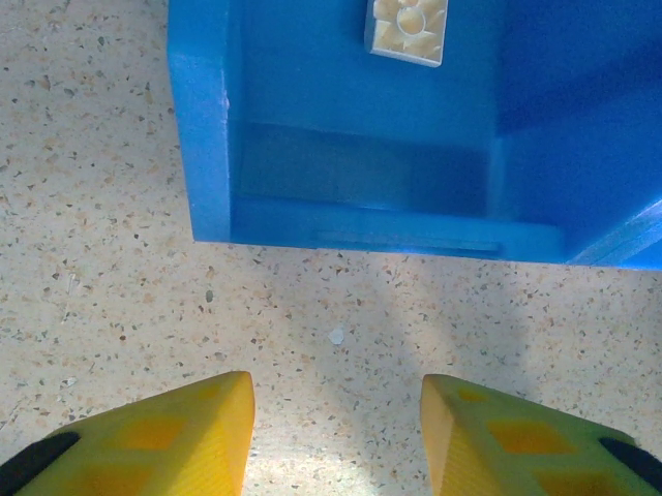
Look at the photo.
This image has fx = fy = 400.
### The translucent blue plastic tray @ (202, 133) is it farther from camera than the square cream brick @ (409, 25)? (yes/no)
no

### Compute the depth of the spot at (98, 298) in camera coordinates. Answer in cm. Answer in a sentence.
Looking through the camera, the spot at (98, 298) is about 17.5 cm away.

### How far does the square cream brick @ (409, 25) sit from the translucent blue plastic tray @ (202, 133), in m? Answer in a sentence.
distance from the translucent blue plastic tray @ (202, 133) to the square cream brick @ (409, 25) is roughly 0.126 m

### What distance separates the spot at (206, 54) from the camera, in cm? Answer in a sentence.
The spot at (206, 54) lies at roughly 7.8 cm from the camera.

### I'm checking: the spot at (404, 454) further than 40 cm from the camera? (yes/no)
no

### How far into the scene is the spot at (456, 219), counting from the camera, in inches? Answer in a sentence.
The spot at (456, 219) has a depth from the camera of 5.9 in.

